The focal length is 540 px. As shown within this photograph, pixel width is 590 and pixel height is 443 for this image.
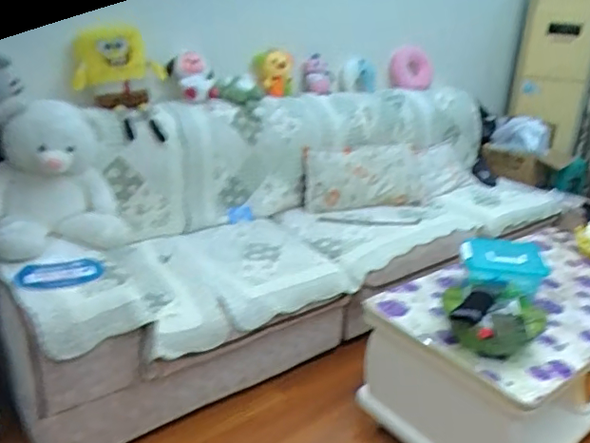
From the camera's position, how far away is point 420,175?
2.823 m

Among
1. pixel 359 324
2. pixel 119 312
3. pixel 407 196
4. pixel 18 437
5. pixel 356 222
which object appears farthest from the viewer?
pixel 407 196

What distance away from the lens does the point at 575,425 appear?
5.744 ft

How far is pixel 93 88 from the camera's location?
1854 mm

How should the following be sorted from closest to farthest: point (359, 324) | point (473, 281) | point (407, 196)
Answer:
point (473, 281) → point (359, 324) → point (407, 196)

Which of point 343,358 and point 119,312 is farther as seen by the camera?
point 343,358

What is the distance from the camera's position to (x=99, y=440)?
1.559m

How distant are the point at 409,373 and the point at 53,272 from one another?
107.9cm

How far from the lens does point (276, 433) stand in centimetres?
185.4

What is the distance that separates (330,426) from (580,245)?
129.8 centimetres

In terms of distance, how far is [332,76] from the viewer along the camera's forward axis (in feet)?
7.570

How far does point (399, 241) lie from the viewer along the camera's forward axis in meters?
2.352

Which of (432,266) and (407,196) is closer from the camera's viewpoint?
(432,266)

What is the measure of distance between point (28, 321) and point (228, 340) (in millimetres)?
566

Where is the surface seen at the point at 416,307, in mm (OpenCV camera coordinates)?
(395, 279, 1724)

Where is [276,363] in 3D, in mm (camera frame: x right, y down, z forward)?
(-65, 518, 1977)

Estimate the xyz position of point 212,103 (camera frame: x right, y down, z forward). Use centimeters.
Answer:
(-31.3, -45.1, 208.1)

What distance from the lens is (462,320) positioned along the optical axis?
1470 millimetres

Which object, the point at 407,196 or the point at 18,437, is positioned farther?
the point at 407,196

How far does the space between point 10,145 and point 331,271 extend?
1.137 metres

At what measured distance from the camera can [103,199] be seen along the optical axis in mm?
1824

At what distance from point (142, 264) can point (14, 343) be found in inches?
19.66

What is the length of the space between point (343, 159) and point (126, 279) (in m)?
1.411
